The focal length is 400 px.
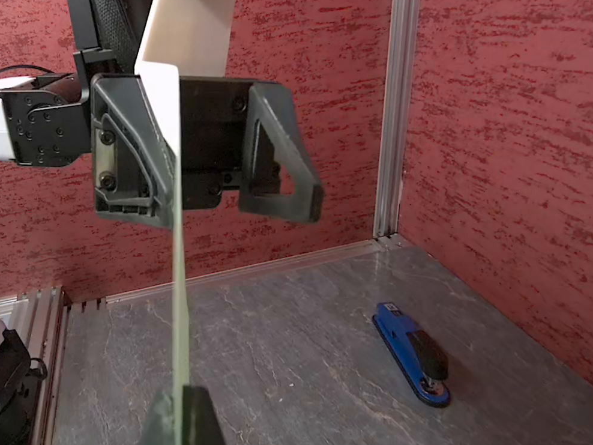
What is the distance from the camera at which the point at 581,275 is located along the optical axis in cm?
67.1

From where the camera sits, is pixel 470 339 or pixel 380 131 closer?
pixel 470 339

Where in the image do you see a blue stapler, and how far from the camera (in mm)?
(415, 353), 631 mm

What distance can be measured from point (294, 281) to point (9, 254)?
55.8cm

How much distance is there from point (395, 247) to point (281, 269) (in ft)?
0.816

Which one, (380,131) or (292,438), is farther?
(380,131)

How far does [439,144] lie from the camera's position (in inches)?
32.98

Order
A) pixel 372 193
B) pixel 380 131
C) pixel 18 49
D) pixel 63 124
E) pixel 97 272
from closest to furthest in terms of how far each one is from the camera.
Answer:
1. pixel 63 124
2. pixel 18 49
3. pixel 97 272
4. pixel 380 131
5. pixel 372 193

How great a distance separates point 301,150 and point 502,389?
58.6cm

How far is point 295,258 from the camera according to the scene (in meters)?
0.925

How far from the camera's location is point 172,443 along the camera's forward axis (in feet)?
0.249

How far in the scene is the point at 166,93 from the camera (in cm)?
18.5

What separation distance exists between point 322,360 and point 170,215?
563 millimetres

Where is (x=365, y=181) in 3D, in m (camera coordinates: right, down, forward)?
(0.135, -0.087, 0.955)

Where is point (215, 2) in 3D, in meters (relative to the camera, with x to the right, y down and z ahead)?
(-0.040, -0.104, 0.194)

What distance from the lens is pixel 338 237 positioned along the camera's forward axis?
992mm

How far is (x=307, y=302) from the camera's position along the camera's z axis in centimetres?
76.7

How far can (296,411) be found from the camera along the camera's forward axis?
0.585 meters
